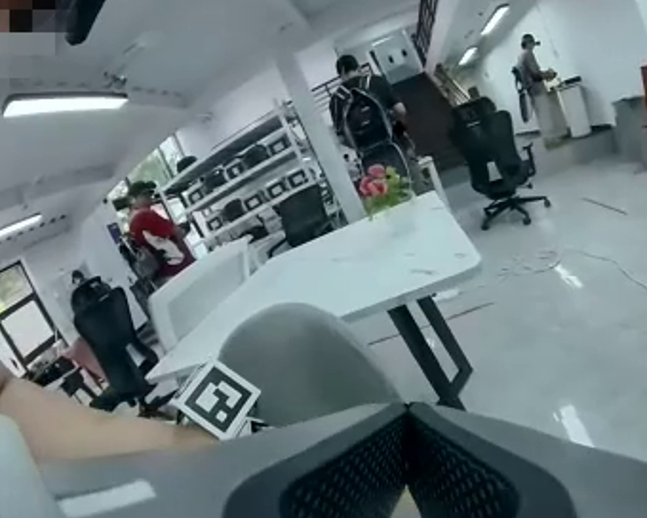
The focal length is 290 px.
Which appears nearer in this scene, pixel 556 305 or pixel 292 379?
pixel 292 379

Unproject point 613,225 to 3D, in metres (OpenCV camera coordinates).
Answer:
(1.842, -0.233, 1.251)

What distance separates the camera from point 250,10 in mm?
2457

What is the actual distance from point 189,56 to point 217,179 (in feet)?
4.666

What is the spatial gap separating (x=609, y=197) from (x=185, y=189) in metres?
4.721

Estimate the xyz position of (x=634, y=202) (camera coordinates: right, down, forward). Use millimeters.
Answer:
(2201, -438, 1289)

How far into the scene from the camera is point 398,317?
577 mm

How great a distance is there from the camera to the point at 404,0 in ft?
8.587

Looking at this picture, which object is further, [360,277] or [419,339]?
[419,339]

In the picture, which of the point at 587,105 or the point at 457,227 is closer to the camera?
the point at 457,227

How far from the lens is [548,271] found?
129.2 cm

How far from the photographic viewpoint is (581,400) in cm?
63.1

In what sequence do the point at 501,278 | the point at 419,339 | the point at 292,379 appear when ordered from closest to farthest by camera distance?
the point at 292,379
the point at 419,339
the point at 501,278

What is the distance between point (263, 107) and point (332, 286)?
6.330m

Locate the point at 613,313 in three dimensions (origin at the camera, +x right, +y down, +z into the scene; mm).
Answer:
(1183, 236, 796)

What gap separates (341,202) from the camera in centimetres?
355.4

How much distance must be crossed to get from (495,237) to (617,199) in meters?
1.086

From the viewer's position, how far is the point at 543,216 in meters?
1.902

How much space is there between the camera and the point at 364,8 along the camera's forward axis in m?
2.757

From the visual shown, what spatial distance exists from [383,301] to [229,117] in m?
6.847

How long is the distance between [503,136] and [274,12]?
2712 millimetres

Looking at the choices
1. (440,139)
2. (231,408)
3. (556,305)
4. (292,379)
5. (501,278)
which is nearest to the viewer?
(231,408)

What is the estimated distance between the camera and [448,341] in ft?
3.171
